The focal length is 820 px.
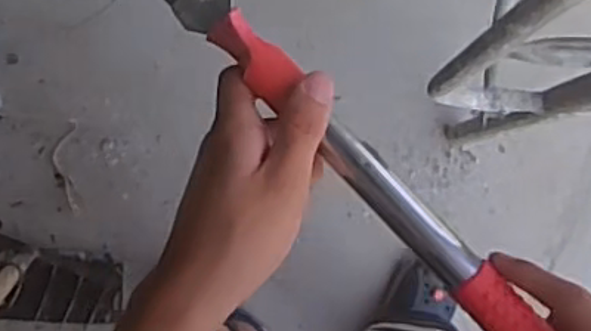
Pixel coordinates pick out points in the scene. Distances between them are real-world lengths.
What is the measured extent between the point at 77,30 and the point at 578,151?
0.942 m

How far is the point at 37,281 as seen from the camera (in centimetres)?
151.6

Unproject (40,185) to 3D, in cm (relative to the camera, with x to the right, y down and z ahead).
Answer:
(-49.3, 4.0, 155.1)

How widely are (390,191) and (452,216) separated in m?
1.187

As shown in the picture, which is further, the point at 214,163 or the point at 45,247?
the point at 45,247

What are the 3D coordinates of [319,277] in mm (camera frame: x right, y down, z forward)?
(42, 205, 1545)

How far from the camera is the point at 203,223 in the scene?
1.285ft

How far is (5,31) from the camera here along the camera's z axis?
1.559m

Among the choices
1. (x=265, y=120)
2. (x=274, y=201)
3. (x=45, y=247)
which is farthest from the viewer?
(x=45, y=247)

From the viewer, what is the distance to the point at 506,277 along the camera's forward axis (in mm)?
414

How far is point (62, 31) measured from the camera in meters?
1.519

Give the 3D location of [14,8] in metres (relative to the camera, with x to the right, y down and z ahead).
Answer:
(-0.552, -0.309, 1.554)

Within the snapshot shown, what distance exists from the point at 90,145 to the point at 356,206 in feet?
1.695

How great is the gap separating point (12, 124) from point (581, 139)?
1054 millimetres

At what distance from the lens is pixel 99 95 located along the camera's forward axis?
1542 millimetres

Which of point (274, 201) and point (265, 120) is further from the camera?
point (265, 120)

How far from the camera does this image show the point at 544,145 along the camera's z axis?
5.109 feet

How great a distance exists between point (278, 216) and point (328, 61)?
1.155m

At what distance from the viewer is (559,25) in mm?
1696

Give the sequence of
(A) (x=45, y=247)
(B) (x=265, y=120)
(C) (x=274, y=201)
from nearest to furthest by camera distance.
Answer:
(C) (x=274, y=201) < (B) (x=265, y=120) < (A) (x=45, y=247)

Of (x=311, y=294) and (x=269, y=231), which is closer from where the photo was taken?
(x=269, y=231)

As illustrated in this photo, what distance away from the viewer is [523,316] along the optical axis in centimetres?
41.1

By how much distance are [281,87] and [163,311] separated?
123 millimetres
